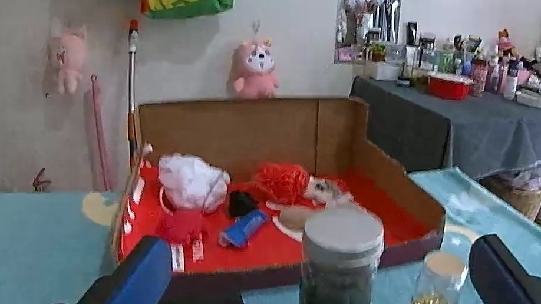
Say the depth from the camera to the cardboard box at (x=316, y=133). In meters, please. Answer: Depth: 0.592m.
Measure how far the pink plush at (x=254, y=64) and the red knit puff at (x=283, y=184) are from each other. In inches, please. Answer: Looks like 35.2in.
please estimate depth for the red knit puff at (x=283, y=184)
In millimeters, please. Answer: 506mm or so.
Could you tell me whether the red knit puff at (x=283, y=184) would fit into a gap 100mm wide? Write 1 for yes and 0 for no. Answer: 1
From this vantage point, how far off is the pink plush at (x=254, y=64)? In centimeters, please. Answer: Its depth is about 131.5cm.
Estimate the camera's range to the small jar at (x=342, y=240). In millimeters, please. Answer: The camera is 234mm from the small jar at (x=342, y=240).
